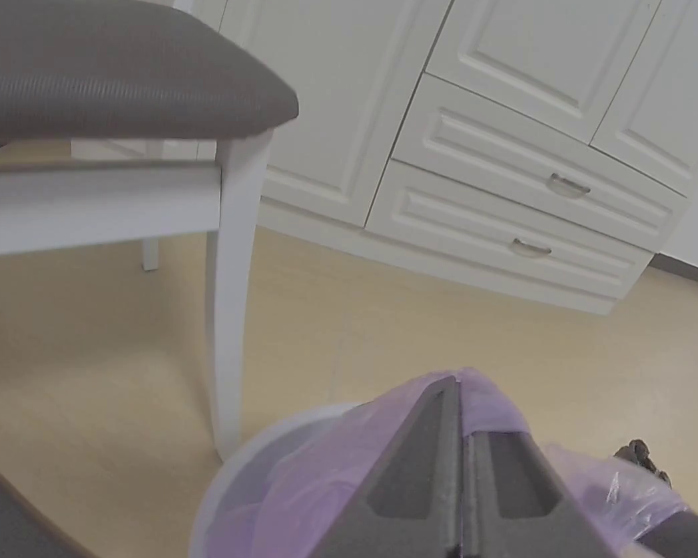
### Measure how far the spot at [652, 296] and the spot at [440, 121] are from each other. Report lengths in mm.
Estimated: 1234 millimeters.

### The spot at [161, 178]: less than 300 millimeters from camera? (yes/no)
Yes.

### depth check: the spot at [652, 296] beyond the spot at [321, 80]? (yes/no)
Yes.

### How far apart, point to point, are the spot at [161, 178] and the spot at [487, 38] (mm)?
About 596 millimeters, straight-line.

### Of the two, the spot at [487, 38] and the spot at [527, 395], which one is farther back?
The farther one is the spot at [527, 395].

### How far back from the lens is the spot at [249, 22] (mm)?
Looks like 544 millimeters.

